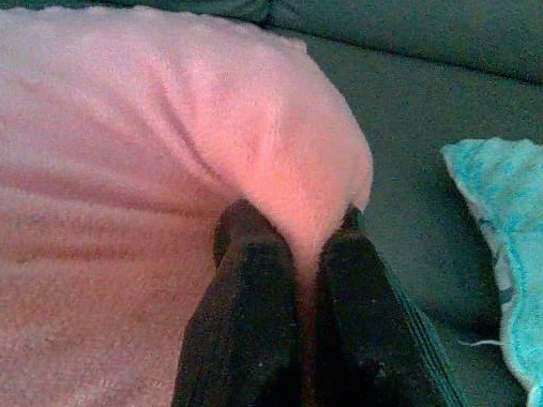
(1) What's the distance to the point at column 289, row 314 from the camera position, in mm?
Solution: ~64 mm
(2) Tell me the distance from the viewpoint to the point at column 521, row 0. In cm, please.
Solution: ~43 cm
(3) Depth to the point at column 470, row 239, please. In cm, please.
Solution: ~37 cm
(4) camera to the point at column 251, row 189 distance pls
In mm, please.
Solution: ~87 mm
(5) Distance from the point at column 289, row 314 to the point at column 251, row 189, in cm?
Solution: ~3 cm
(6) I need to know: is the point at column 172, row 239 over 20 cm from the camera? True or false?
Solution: false
